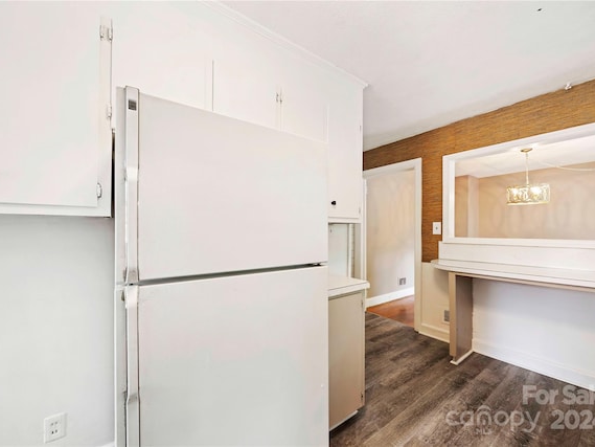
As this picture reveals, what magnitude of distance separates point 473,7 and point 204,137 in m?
1.52

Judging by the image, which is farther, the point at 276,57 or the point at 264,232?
the point at 276,57

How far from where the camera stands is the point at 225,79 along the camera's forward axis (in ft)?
4.55

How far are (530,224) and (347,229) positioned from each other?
3705 mm

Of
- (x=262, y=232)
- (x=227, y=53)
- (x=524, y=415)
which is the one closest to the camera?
(x=262, y=232)

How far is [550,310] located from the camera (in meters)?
2.13

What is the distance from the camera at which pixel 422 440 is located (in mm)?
1445

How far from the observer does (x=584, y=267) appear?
1.78m

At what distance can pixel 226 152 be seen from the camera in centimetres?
82

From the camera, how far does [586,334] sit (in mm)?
1961

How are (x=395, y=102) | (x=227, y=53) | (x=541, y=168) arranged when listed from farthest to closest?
1. (x=541, y=168)
2. (x=395, y=102)
3. (x=227, y=53)

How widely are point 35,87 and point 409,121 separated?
2.77 m

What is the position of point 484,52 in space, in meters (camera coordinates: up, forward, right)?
(1.08, 1.61, 1.18)

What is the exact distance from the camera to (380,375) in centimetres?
207

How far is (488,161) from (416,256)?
6.03 ft

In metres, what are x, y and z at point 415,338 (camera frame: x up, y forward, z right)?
(-1.25, 2.75, 1.28)

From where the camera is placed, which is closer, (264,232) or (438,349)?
(264,232)

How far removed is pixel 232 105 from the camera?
1408mm

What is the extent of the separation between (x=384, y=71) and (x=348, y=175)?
2.54ft

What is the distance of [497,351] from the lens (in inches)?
92.8

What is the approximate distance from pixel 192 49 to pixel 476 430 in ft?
8.79

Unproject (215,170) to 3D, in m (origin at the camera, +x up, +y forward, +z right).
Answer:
(0.17, 0.80, -0.26)
